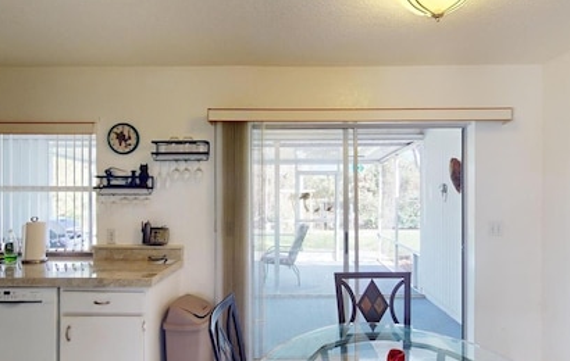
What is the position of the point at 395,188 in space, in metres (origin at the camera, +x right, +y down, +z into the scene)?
(1.01, 0.08, 4.05)

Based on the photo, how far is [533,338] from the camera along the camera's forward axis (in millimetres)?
3543

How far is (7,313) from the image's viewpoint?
2424mm

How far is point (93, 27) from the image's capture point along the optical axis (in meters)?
2.48

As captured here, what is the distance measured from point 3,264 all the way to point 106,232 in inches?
31.3

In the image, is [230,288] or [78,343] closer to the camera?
[78,343]

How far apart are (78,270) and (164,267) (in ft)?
1.96

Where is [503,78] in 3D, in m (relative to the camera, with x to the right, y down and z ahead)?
(1.74, -0.82, 3.59)

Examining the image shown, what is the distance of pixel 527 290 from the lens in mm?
3565

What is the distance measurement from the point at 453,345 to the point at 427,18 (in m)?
1.90

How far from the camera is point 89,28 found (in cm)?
250

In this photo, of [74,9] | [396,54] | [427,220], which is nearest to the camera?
[74,9]

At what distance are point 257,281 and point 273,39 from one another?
189 centimetres

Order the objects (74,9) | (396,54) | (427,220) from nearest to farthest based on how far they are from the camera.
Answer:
(74,9) → (396,54) → (427,220)

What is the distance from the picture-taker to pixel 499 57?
11.1ft

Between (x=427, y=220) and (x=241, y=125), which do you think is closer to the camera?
(x=241, y=125)

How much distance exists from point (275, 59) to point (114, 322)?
2.21 meters

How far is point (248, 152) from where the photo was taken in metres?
3.35

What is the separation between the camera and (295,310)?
11.9ft

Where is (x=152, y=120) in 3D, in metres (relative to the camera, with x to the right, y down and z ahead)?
(-1.12, -0.50, 3.35)

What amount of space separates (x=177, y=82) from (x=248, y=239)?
143cm

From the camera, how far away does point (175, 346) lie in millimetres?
2779

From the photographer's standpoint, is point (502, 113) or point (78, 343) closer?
point (78, 343)
